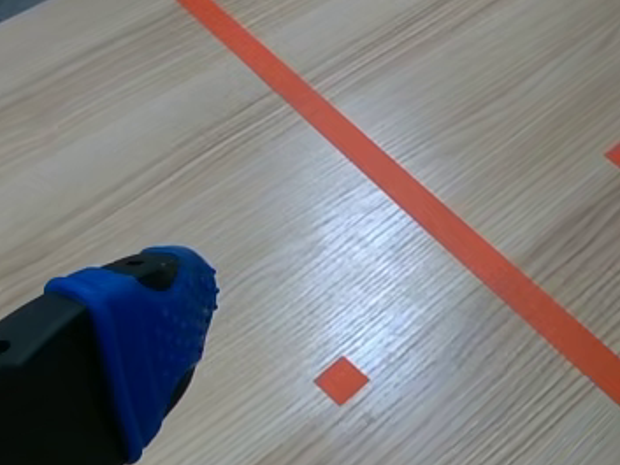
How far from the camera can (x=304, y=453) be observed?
13.08 inches

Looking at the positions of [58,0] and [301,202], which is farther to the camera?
[58,0]

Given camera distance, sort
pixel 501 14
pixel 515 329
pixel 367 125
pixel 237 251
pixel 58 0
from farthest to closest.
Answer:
pixel 58 0, pixel 501 14, pixel 367 125, pixel 237 251, pixel 515 329

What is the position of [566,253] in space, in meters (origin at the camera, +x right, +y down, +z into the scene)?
(0.141, 0.011, 0.365)

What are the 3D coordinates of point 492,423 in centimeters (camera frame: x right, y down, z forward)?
(8.8, 9.3, 32.3)

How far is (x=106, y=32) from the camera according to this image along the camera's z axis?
1.732 feet

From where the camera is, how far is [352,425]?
33.5 centimetres

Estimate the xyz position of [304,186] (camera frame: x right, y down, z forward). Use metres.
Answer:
(-0.002, -0.027, 0.421)

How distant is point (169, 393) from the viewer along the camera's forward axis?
0.352 feet

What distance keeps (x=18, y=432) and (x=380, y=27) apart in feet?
1.469

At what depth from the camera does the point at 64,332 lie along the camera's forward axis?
8.7cm

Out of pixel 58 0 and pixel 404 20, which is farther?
pixel 58 0

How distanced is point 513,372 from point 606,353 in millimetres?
48

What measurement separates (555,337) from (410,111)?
17.6 centimetres

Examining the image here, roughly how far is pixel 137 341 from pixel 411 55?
1.325ft

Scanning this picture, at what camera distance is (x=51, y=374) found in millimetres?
84

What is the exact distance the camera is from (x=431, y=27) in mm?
479

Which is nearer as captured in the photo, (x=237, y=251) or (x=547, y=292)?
(x=547, y=292)

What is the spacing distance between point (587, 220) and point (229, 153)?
0.727ft

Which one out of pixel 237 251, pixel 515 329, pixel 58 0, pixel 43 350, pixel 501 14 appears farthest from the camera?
pixel 58 0

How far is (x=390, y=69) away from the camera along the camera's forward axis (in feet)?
1.518

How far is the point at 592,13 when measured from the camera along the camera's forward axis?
462 mm
